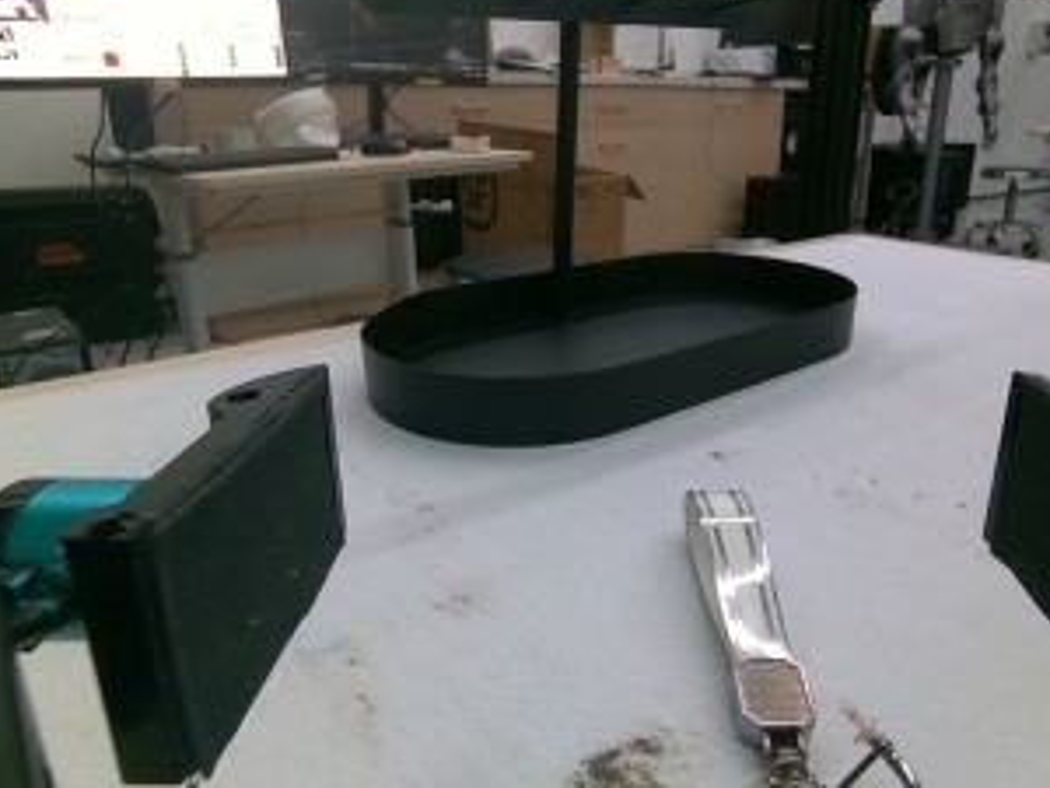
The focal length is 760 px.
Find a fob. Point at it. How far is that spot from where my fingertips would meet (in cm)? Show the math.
Where the fingertips would meet: pixel (653, 418), depth ≈ 11.4 cm
Fob: pixel (747, 614), depth ≈ 19.2 cm
Ahead = object depth - fingertip depth = 19.2 - 11.4 = 7.8 cm
Right of the fingertips ≈ 3.1 cm
Down from the fingertips ≈ 5.5 cm
Straight-line distance = √(ahead² + right² + down²) = √(7.8² + 3.1² + 5.5²) = 10.0 cm
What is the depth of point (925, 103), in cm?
363.3
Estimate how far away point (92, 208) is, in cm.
228.9
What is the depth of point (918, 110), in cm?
360.9
